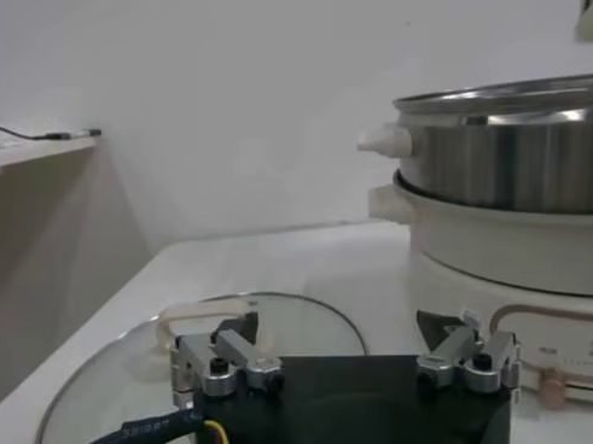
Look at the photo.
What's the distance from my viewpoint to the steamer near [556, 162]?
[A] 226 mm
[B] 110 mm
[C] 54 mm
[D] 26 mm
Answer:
A
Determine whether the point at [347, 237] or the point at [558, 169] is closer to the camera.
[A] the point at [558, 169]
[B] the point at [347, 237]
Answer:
A
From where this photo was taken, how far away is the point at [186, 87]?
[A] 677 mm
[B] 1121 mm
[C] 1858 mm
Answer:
A
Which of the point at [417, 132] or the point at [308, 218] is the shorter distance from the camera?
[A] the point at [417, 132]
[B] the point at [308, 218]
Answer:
A
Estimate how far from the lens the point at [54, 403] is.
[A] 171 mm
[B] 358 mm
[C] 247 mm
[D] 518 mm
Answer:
B
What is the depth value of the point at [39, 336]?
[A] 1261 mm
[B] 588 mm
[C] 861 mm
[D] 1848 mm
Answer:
C
